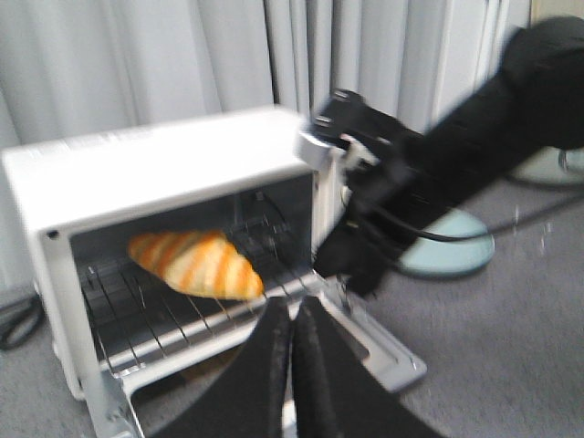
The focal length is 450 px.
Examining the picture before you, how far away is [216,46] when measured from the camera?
0.664 m

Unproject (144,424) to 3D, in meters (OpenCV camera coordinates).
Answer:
(-0.136, 0.205, 0.417)

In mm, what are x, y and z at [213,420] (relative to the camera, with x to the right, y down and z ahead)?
(-11, 30, 63)

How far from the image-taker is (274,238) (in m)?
0.613

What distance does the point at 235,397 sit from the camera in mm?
69

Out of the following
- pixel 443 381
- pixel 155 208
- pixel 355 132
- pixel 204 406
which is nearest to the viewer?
pixel 204 406

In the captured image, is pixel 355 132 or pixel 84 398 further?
pixel 84 398

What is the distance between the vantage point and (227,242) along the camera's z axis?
48.4 centimetres

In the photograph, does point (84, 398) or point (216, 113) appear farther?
point (216, 113)

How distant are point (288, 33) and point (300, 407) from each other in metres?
0.700

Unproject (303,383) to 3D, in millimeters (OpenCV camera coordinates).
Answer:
(2, 33, 82)

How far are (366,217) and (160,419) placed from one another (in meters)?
0.280

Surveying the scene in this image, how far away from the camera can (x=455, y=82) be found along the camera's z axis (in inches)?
39.90

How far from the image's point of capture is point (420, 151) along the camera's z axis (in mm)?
293

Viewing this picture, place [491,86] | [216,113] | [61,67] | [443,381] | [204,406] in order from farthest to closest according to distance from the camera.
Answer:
[216,113], [61,67], [443,381], [491,86], [204,406]

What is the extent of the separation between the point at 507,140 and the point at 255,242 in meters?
0.421

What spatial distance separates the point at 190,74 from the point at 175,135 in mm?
150

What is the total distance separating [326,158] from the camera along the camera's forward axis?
307 millimetres

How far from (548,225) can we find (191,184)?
0.647 m

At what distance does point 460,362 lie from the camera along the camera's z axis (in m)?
0.490

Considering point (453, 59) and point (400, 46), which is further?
point (453, 59)

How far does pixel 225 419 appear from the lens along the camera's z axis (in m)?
0.063

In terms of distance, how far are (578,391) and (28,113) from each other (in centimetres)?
70.2
